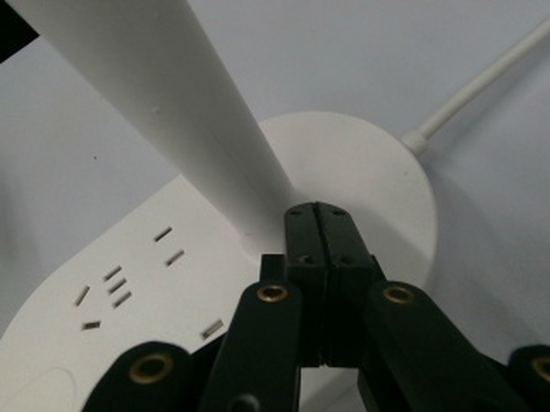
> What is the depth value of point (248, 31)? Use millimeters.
Roughly 241 mm from the viewpoint.
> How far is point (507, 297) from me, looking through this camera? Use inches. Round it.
Depth: 5 in.
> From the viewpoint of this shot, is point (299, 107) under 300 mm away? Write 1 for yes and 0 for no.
1
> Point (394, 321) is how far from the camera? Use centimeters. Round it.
Roughly 6 cm from the viewpoint.
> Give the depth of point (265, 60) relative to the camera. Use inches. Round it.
Depth: 9 in.
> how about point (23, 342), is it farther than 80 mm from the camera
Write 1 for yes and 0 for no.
1
